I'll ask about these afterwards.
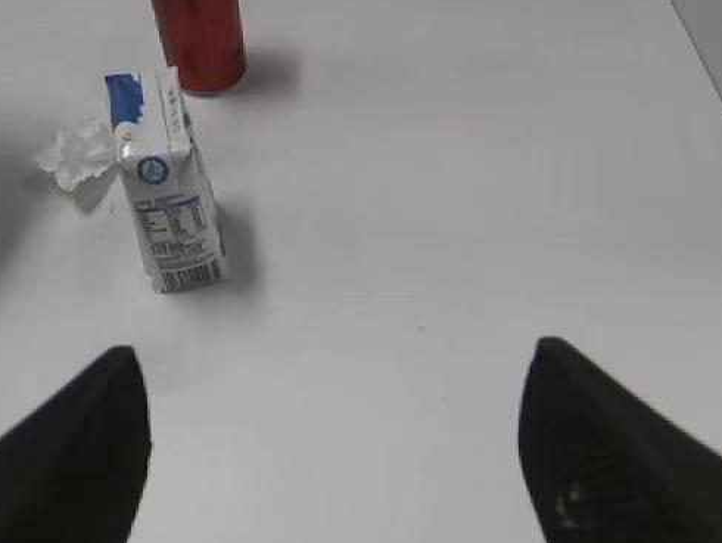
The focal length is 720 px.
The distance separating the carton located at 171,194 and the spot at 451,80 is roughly 0.244 meters.
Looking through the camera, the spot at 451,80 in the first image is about 0.498 meters away.
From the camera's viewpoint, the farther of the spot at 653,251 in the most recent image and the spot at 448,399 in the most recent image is the spot at 653,251 in the most recent image.
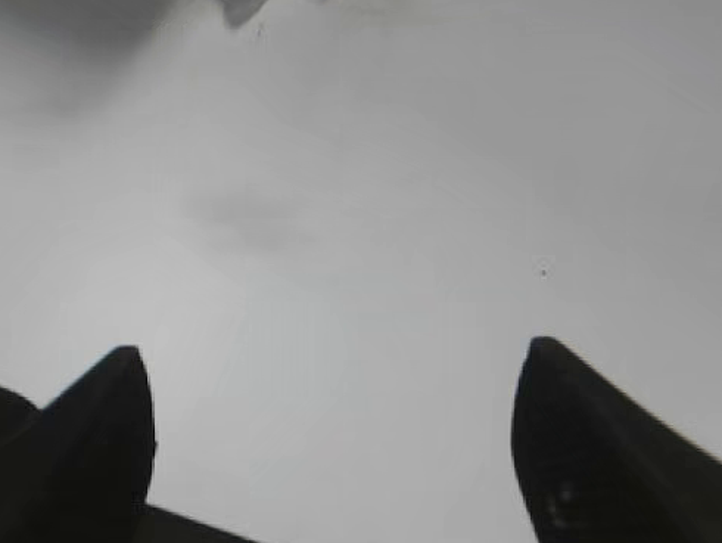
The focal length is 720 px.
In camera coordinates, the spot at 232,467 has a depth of 0.299 meters.
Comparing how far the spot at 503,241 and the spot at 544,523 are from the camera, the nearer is the spot at 544,523.
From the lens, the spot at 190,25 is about 0.385 meters away.
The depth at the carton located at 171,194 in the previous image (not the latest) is 0.332 meters.
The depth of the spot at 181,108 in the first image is 0.340 meters.
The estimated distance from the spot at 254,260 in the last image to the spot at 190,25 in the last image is 0.142 meters.
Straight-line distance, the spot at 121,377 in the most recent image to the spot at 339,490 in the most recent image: 0.210 meters.
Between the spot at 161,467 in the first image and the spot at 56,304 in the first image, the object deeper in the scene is the spot at 56,304 in the first image.
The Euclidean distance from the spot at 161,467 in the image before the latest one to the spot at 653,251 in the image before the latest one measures 0.286 meters.
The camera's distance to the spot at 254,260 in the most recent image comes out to 0.335 meters.
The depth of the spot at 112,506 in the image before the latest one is 0.104 meters.
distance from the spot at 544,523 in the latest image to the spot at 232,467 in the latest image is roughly 0.209 meters
